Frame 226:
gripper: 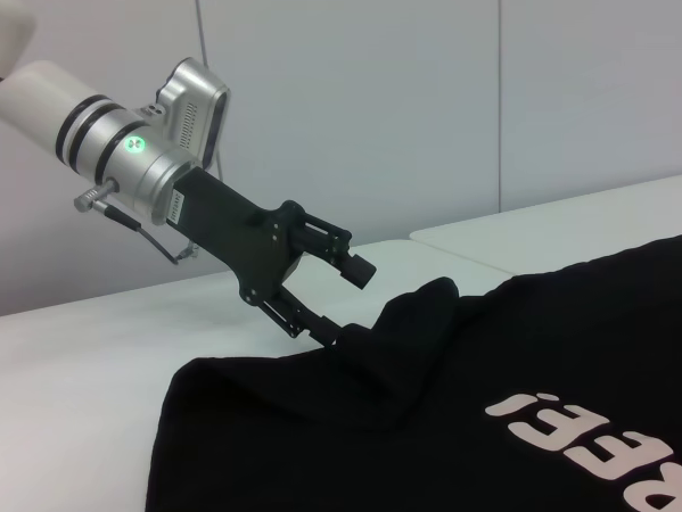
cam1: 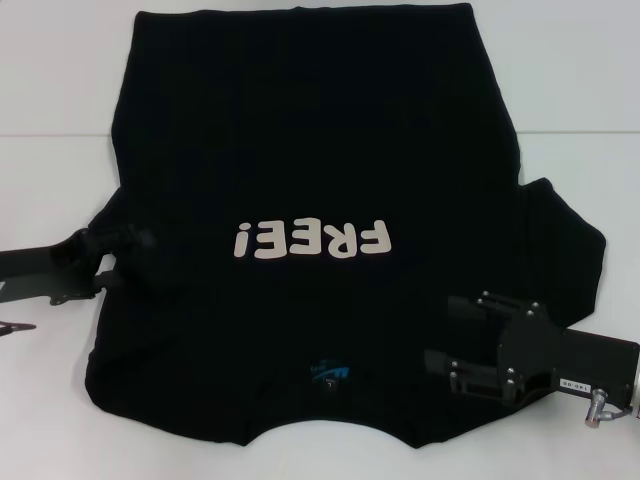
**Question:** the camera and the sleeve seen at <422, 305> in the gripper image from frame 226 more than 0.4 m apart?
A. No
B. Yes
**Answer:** B

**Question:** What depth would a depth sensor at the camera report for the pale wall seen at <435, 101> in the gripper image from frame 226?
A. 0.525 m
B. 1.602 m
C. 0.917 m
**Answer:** C

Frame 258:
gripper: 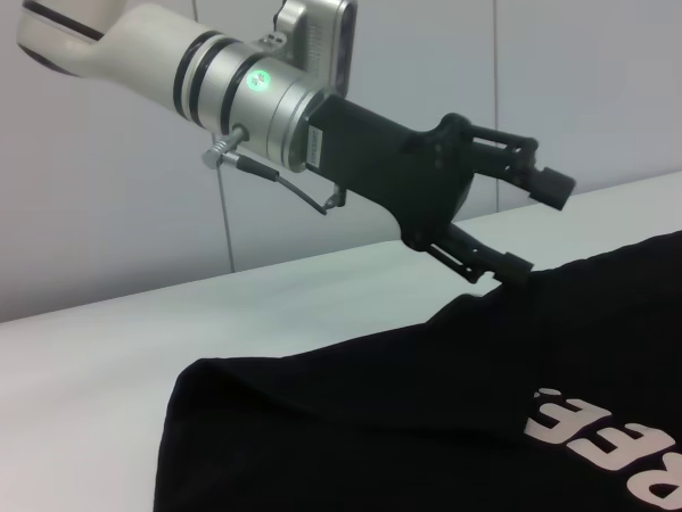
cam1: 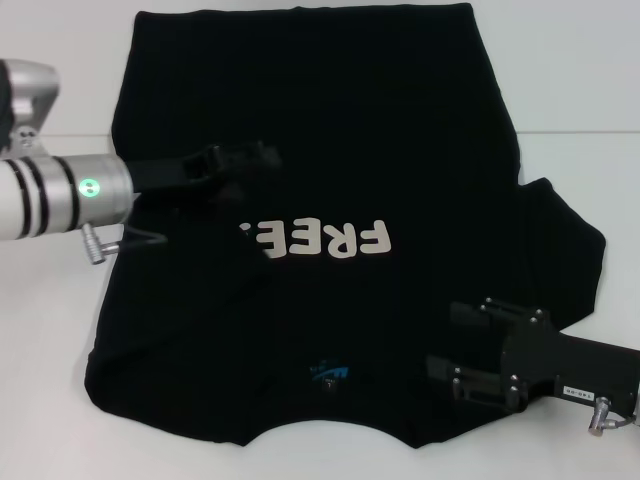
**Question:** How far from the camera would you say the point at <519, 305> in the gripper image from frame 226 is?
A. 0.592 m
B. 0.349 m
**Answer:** A

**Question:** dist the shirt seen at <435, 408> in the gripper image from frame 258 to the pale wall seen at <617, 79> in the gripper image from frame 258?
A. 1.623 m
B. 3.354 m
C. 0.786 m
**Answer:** C

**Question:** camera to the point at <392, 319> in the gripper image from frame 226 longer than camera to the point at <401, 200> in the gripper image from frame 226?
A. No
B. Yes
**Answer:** A

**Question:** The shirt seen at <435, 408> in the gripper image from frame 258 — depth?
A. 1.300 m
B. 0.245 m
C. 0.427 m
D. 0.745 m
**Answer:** C

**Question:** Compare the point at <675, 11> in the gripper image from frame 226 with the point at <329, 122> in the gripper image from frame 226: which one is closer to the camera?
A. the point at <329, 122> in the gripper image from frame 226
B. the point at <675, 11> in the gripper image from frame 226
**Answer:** A

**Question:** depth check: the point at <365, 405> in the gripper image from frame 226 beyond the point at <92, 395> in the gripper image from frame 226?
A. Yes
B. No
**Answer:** B

